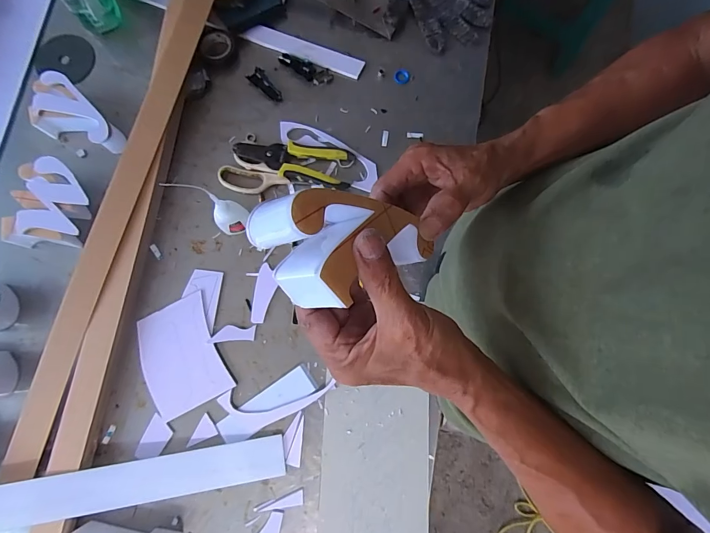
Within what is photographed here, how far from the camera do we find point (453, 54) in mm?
612

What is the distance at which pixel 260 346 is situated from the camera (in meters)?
0.52

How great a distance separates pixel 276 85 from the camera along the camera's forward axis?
590mm

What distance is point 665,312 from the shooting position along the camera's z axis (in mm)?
217

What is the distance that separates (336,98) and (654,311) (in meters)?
0.51

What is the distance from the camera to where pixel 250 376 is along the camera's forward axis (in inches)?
20.04

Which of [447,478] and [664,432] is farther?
[447,478]

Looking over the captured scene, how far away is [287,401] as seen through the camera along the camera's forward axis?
0.50 meters

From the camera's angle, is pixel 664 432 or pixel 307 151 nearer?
pixel 664 432

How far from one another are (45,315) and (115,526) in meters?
0.30

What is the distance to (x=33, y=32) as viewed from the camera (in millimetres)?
649

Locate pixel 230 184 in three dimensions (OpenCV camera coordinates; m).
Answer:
(-0.182, -0.120, 0.557)

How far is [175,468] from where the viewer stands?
1.542ft

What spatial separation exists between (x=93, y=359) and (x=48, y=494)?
15.6 centimetres

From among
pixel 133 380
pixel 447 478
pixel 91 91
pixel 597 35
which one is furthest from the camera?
pixel 597 35

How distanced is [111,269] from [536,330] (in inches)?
20.76

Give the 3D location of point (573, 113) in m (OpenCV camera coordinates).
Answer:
(0.198, -0.139, 0.345)

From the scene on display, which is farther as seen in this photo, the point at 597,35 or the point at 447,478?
the point at 597,35

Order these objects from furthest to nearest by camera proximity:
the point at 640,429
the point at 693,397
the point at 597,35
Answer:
the point at 597,35
the point at 640,429
the point at 693,397

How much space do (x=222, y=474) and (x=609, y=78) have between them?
0.61 metres

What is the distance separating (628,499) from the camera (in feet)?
0.92

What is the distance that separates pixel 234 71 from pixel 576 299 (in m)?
0.58

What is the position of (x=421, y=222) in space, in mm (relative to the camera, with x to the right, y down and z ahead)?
(51, -33, 287)
